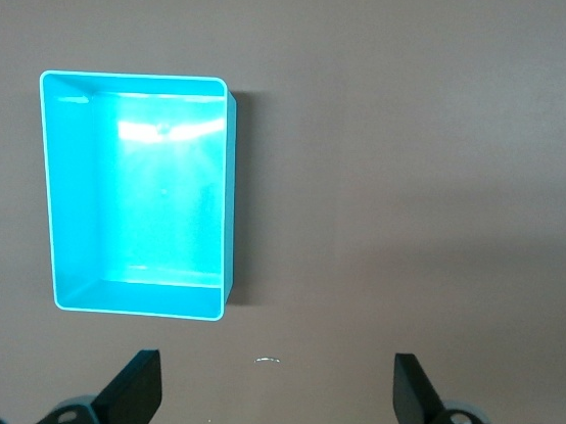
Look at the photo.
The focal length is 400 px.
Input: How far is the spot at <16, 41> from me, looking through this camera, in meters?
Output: ~0.615 m
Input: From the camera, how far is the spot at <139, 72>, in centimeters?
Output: ~60.5 cm
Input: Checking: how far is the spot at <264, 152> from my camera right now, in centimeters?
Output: ~60.7 cm
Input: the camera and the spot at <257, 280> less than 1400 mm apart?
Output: Yes
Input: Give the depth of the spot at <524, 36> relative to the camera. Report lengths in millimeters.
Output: ~548 mm
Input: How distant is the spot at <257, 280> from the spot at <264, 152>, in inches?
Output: ~8.0 in
